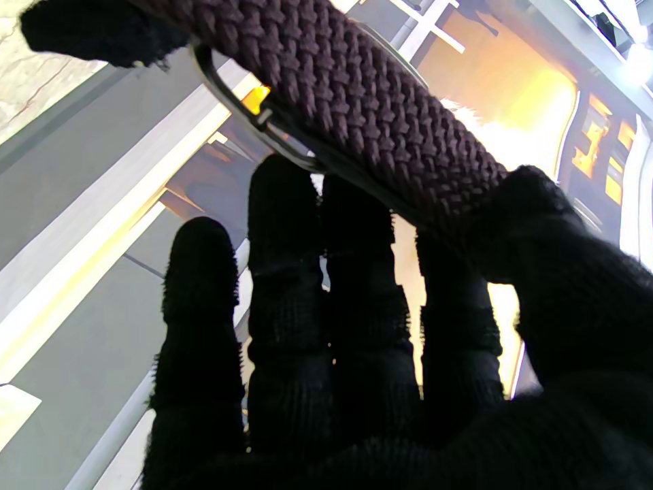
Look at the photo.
Input: Need depth of pixel <379, 22> from the camera.
[a] 14.6 in
[b] 25.4 in
[c] 44.4 in
Output: [b] 25.4 in
Input: Checking: how far is the woven strap at <364, 109> from my camera right now?
[a] 3.2 in
[b] 2.2 in
Output: [a] 3.2 in
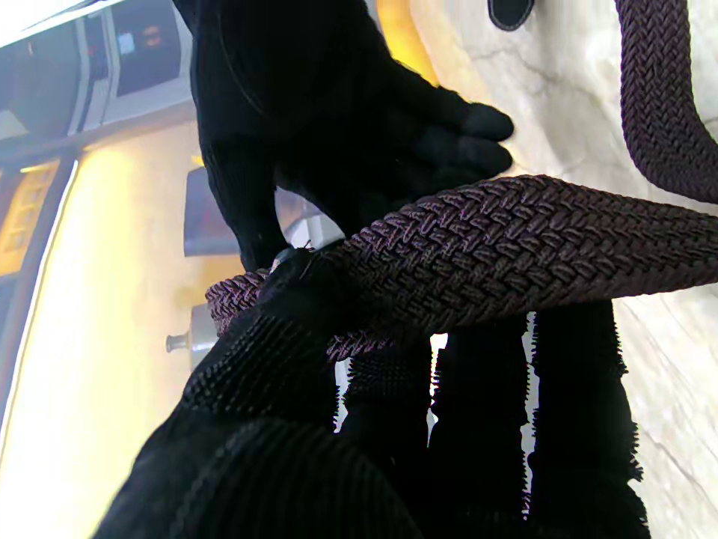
Input: Need depth of pixel <695, 345> from the camera.
[a] 8.4 in
[b] 4.8 in
Output: [a] 8.4 in
Input: Checking: how far is pixel <641, 269> from my camera right now?
[a] 6.6 in
[b] 12.5 in
[c] 3.5 in
Output: [c] 3.5 in
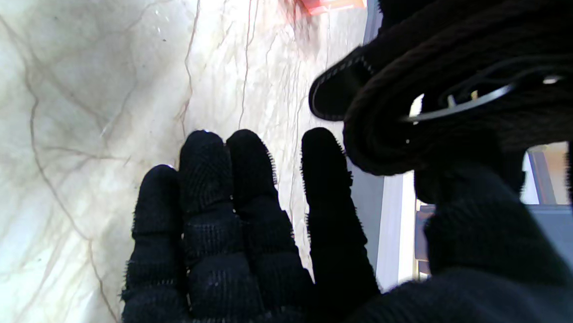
Input: Need depth of the belt coil at <458, 62> from the camera.
[a] 3.7 in
[b] 2.1 in
[c] 6.2 in
[d] 1.3 in
Output: [a] 3.7 in
Input: Checking: how far is pixel <31, 308> from my camera right now?
[a] 8.3 in
[b] 4.2 in
[c] 16.5 in
[d] 2.1 in
Output: [b] 4.2 in
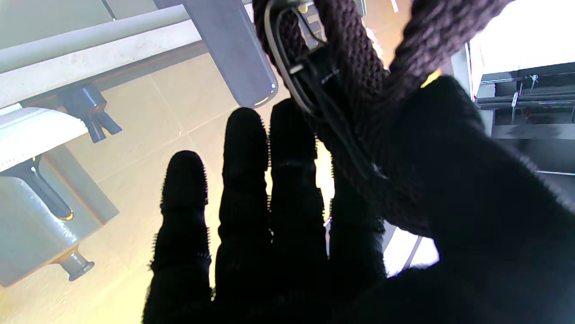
Input: Need depth of the metal buckle at <310, 85> from the camera.
[a] 23.3 in
[b] 6.5 in
[c] 12.3 in
[d] 3.4 in
Output: [d] 3.4 in
Input: Checking: how far is pixel <64, 83> from my camera right now?
[a] 16.3 in
[b] 9.3 in
[c] 28.6 in
[d] 50.2 in
Output: [b] 9.3 in
